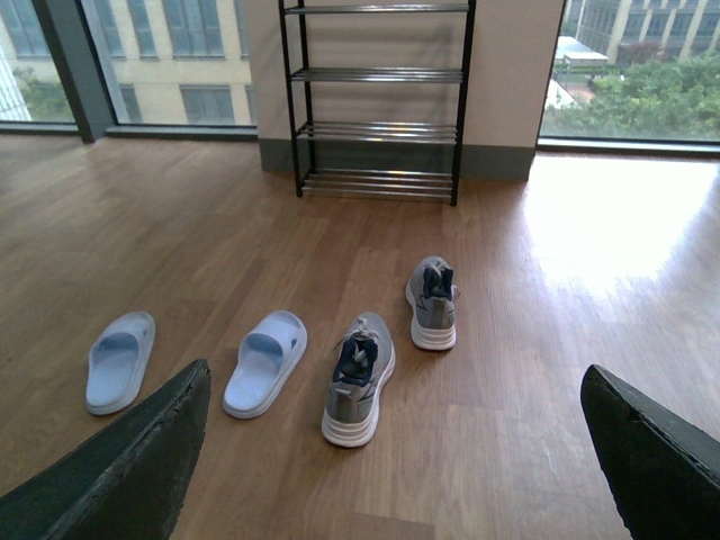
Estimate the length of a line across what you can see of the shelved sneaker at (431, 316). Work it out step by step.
Actual span ~ 17.8 cm
Edges: (431, 257), (431, 349)
Apparent span = 349 - 257 = 92 px
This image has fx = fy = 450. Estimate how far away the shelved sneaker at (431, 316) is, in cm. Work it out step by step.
Depth = focal length * actual span / apparent span = 450 * 17.8 / 92 = 87.1 cm
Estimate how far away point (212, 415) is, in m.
0.738
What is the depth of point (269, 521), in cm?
59.2
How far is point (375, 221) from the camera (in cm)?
133.4
